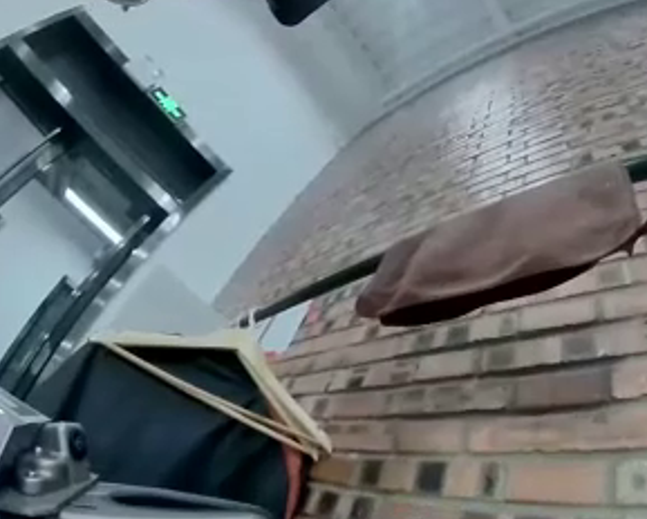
(1) Measure how much further back the point at (482, 450) is relative to the point at (554, 475).
Options: 20.5 cm | 13.4 cm | 8.7 cm | 5.7 cm
Solution: 8.7 cm
(2) Can you tell how far the point at (330, 68) is from the camera?
Options: 409.3 cm | 741.8 cm
Solution: 409.3 cm
(3) How far is it from the point at (182, 432) over to the point at (330, 68)?
Options: 442.0 cm | 274.4 cm
Solution: 442.0 cm
(4) How far does the point at (634, 316) lie from the point of view of this shot?
Options: 17.7 cm | 10.1 cm | 30.9 cm
Solution: 30.9 cm
(5) How far away from the viewer does the point at (565, 193) sit?
Options: 5.4 cm | 11.8 cm | 25.7 cm
Solution: 25.7 cm
(6) the depth at the point at (213, 359)?
Options: 170.6 cm | 102.3 cm | 61.3 cm
Solution: 61.3 cm
